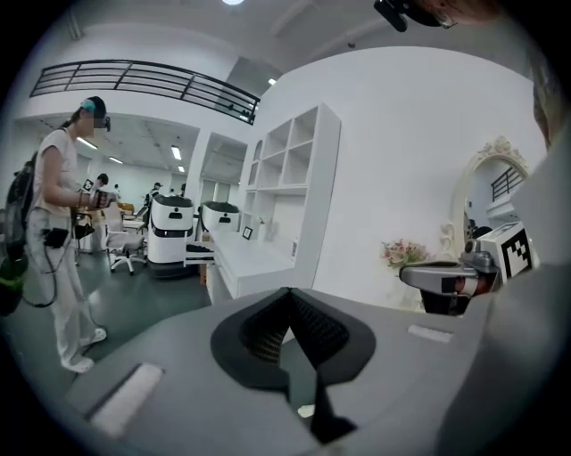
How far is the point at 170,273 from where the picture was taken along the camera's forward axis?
1300mm

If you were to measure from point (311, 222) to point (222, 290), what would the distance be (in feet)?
2.730

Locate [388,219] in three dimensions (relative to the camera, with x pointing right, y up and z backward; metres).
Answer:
(0.540, 0.031, -0.623)

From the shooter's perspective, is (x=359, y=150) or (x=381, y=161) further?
(x=359, y=150)

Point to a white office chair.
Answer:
(123, 246)

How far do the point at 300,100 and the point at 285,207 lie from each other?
52.47 inches

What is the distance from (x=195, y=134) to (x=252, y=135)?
1.134 m

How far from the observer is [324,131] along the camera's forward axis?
0.771 metres

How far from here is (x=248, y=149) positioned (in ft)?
7.509

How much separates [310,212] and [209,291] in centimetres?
136.2

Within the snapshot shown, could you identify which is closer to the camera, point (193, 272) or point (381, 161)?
point (381, 161)

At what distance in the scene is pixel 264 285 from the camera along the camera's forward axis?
0.679 m

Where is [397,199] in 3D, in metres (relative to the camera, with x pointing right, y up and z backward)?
(0.580, 0.135, -0.591)

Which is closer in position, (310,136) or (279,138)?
(310,136)

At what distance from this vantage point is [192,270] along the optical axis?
1.563 metres

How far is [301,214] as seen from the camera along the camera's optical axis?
1.145 metres

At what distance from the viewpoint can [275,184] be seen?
1373mm

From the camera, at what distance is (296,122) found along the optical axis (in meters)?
0.932
